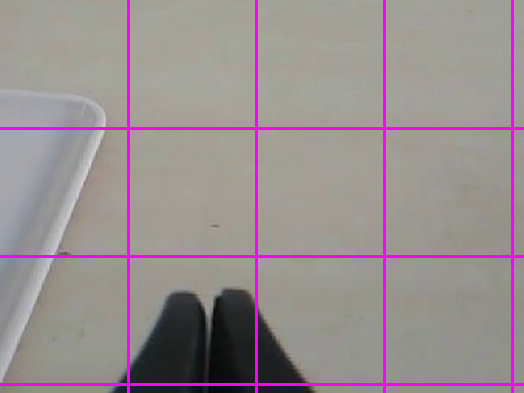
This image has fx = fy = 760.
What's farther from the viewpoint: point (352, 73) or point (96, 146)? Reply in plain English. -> Point (352, 73) sits farther back.
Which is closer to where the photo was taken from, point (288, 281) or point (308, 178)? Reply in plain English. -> point (288, 281)
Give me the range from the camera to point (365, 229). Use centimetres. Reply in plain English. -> 40.4cm, roughly.
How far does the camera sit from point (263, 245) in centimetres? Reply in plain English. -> About 39.1cm from the camera.
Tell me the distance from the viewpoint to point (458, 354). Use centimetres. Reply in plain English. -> It's 34.6cm away.
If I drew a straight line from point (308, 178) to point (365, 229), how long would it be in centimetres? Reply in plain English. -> That's roughly 4.9cm.
